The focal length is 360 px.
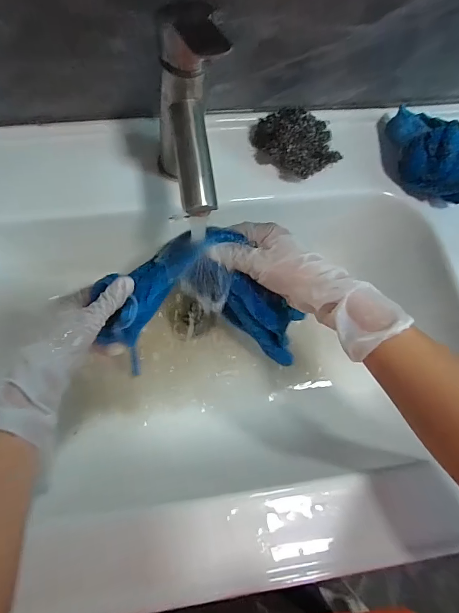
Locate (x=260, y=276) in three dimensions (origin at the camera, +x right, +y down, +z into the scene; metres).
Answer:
(0.027, -0.027, 0.334)

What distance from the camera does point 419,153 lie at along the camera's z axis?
42.4 centimetres

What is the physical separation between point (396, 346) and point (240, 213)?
285 mm

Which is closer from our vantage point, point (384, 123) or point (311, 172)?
point (311, 172)

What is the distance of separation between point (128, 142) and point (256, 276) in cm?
23.5

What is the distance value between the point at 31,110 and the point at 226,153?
239 millimetres

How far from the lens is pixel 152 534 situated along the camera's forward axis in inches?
12.98

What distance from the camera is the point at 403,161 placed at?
440 millimetres

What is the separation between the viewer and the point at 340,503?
1.092 feet

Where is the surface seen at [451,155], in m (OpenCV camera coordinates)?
(0.239, -0.164, 0.411)

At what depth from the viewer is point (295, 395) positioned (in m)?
0.474

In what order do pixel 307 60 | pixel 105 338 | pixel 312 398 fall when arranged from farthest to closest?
pixel 312 398 > pixel 307 60 > pixel 105 338

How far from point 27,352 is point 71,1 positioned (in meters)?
0.310

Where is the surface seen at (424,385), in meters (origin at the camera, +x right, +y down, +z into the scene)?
(0.146, 0.059, 0.289)

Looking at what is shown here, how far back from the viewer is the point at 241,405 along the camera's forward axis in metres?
0.469

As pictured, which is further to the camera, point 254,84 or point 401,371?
point 254,84

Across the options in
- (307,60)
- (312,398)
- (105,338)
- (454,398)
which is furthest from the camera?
(312,398)

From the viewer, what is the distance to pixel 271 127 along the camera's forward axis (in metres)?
0.401

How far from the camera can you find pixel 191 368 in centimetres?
48.5

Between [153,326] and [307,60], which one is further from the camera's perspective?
[153,326]

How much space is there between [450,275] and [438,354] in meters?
0.184

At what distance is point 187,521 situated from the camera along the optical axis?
0.342m

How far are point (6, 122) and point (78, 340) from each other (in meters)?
0.286
